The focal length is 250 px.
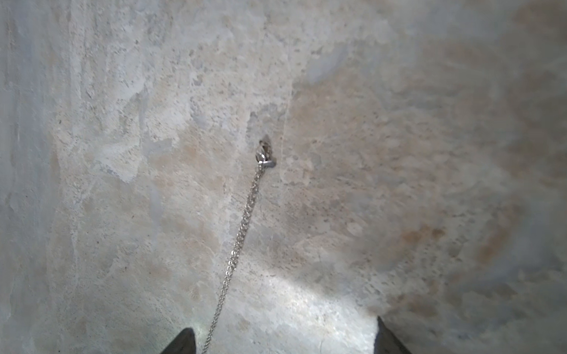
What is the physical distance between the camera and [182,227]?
0.138m

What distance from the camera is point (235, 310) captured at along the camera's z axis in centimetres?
12.6

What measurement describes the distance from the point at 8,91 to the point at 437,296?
33.3 centimetres

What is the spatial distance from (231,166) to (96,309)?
17.8cm

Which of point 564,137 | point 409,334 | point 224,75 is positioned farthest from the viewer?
point 224,75

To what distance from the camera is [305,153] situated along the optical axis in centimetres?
10.2

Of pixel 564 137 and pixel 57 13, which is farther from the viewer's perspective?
pixel 57 13

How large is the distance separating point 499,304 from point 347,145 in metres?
0.069

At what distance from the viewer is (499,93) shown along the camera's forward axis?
0.074m

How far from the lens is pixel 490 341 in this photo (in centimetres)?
7.9

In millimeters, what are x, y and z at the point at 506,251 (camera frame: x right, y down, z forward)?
(69, 22, 75)

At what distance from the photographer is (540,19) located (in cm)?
6.9

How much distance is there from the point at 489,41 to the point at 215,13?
0.103 metres

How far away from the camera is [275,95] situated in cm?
10.6

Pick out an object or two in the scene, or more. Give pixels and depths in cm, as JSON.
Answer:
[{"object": "floor", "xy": [295, 300], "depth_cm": 11.0}]

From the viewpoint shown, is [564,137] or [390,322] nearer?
[564,137]

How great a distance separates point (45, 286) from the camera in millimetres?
230

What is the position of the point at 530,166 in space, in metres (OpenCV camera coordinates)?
(0.071, -0.003, 0.072)
